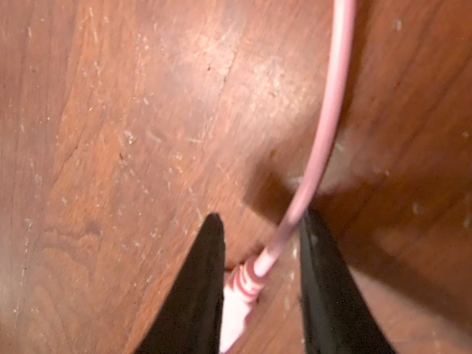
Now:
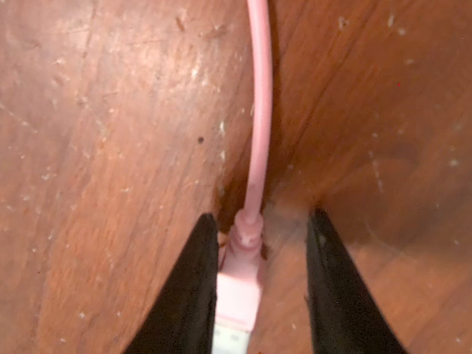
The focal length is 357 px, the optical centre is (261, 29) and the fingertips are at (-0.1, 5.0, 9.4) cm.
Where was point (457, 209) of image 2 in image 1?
out of view
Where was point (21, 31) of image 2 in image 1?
[155, 127]
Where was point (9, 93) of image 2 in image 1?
[139, 166]
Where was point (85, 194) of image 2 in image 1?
[178, 260]
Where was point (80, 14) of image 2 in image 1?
[198, 130]
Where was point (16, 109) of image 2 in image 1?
[142, 179]
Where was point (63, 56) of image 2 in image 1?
[181, 154]
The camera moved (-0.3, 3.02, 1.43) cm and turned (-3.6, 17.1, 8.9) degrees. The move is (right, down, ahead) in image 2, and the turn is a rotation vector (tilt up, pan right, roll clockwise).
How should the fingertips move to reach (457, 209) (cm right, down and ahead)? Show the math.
In image 1: out of view, so can't triangulate
Estimated depth ≈ 8.7 cm
Right of the camera ≈ 4.8 cm
Down from the camera ≈ 4.1 cm
Offset = (right, down, depth) − fingertips = (4.8, 4.1, 8.7) − (-0.1, 5.0, 9.4) = (4.9, -0.9, -0.7) cm
Is that point where the fingertips would close? maybe
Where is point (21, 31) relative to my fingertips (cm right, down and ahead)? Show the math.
In image 1: (155, 127)
Lens distortion: small
Without the rotation = (155, 127) rotated by (3.6, -17.1, -8.9) degrees = (45, 141)
Shift in y = 141 − 31 = 110 px
Pixels from centre = 141 − 29 = 112 px
Depth = (focal length × move down − pixels from centre × move ahead) ÷ shift = (357 × 3.02 − 112 × 1.43) ÷ 110 = (1078.14 − 160.16) ÷ 110 = 917.98 ÷ 110 = 8.3 cm
Right of the camera = (x − centre x) × depth ÷ focal length = (21 − 261) × 8.3 ÷ 357 = -5.6 cm
Down from the camera = (y − centre y) × depth ÷ focal length = (31 − 29) × 8.3 ÷ 357 = 0.0 cm
Offset = (right, down, depth) − fingertips = (-5.6, 0.0, 8.3) − (-0.1, 5.0, 9.4) = (-5.5, -5.0, -1.1) cm
Is that point where the fingertips would close? no
